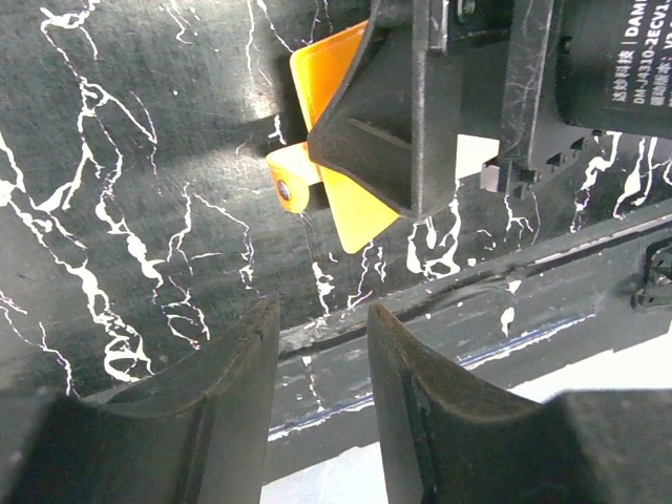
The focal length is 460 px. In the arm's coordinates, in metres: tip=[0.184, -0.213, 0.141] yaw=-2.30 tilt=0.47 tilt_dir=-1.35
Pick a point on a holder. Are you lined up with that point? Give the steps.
Holder: at (354, 210)
Spot straight below the gripper: (259, 186)
Gap right in the picture ≈ 0.041 m
Gap up in the picture ≈ -0.002 m
Picture right, in the arm's axes = (cos(yaw), sin(yaw)) = (cos(-2.30), sin(-2.30)) = (-0.666, -0.746)
Picture up, in the arm's axes = (-sin(yaw), cos(yaw)) = (0.746, -0.666)
Move = gap right × picture right + gap up × picture up = 0.041 × (-0.666, -0.746) + (-0.002) × (0.746, -0.666) = (-0.029, -0.029) m
New position = tip + move = (0.184, -0.213) + (-0.029, -0.029) = (0.155, -0.242) m
Length of the move = √((-0.029)² + (-0.029)²) = 0.041 m
Lined up (within 0.02 m)? 0.041 ≥ 0.02, so no
